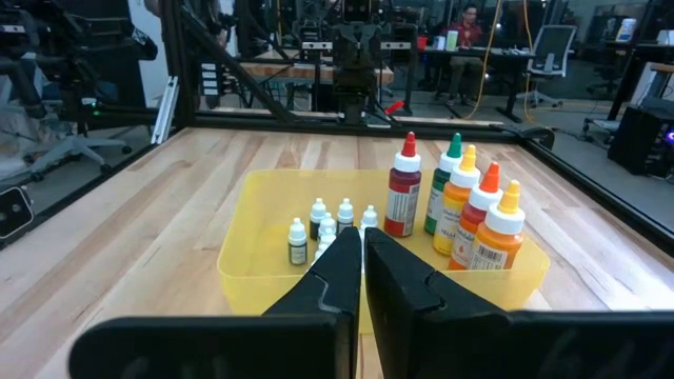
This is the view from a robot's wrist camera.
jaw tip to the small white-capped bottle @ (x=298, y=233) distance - 23 cm
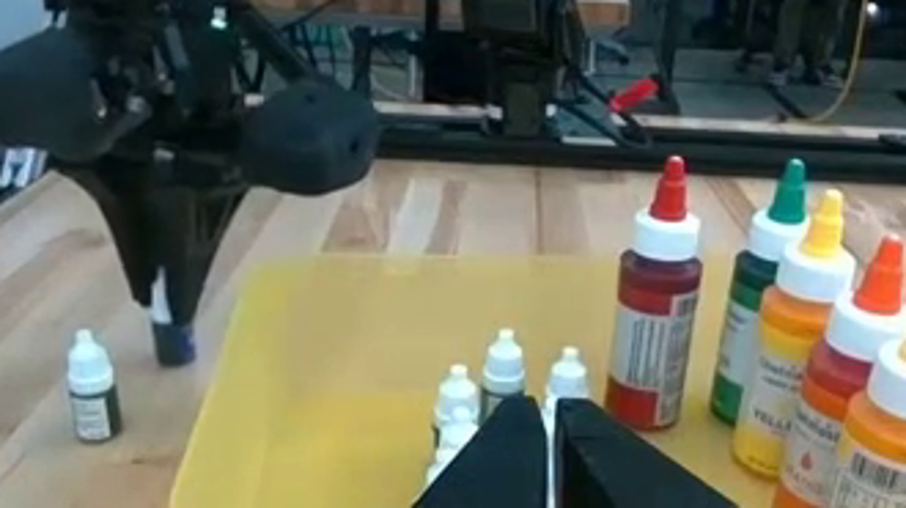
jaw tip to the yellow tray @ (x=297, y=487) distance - 27 cm
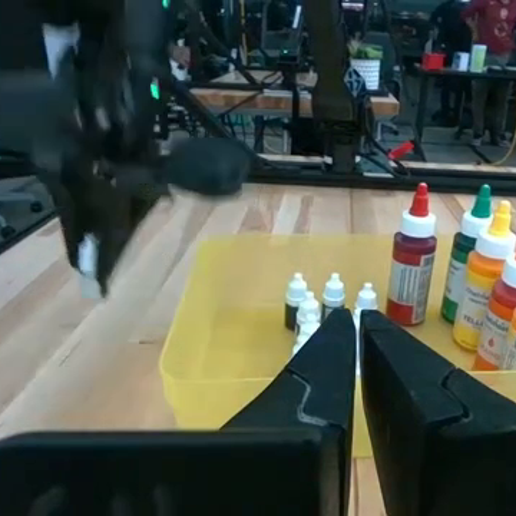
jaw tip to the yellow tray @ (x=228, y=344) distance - 28 cm
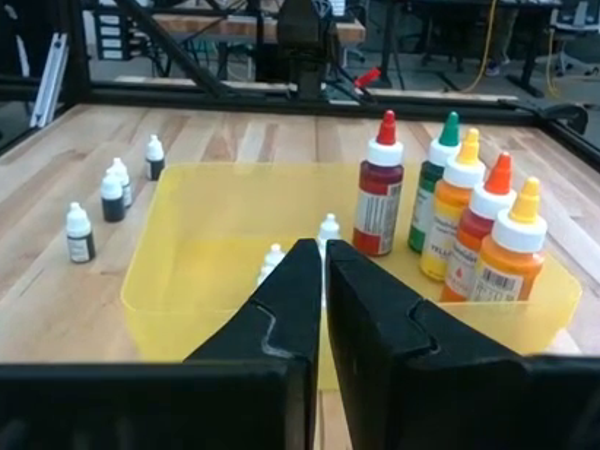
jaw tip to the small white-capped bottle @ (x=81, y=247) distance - 31 cm
